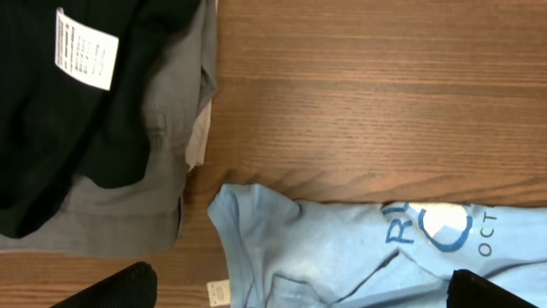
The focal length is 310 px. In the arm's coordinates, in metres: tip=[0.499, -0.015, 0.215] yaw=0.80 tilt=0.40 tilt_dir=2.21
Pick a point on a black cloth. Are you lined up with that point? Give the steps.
Black cloth: pixel (72, 129)
Where the gripper would land: (288, 190)
Gap right in the image ≈ -0.117 m
Gap up in the image ≈ 0.051 m
Image right, in the arm's axes = (cos(yaw), sin(yaw)) = (cos(0.80), sin(0.80)) = (0.697, 0.717)
Image up, in the arm's axes = (-sin(yaw), cos(yaw)) = (-0.717, 0.697)
Move = gap right × image right + gap up × image up = -0.117 × (0.697, 0.717) + 0.051 × (-0.717, 0.697) = (-0.118, -0.048) m
Target = tip + move = (0.499, -0.015) + (-0.118, -0.048) = (0.381, -0.063) m
Distance to move = √((-0.118)² + (-0.048)²) = 0.127 m
Lined up (within 0.02 m)? 0.127 ≥ 0.02, so no
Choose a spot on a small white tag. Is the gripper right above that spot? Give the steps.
Small white tag: pixel (85, 46)
Where the gripper would land: (288, 190)
Gap right in the image ≈ -0.097 m
Gap up in the image ≈ 0.087 m
Image right, in the arm's axes = (cos(yaw), sin(yaw)) = (cos(0.80), sin(0.80)) = (0.697, 0.717)
Image up, in the arm's axes = (-sin(yaw), cos(yaw)) = (-0.717, 0.697)
Move = gap right × image right + gap up × image up = -0.097 × (0.697, 0.717) + 0.087 × (-0.717, 0.697) = (-0.130, -0.009) m
Target = tip + move = (0.499, -0.015) + (-0.130, -0.009) = (0.369, -0.024) m
Distance to move = √((-0.130)² + (-0.009)²) = 0.130 m
Lined up (within 0.02 m)? 0.130 ≥ 0.02, so no
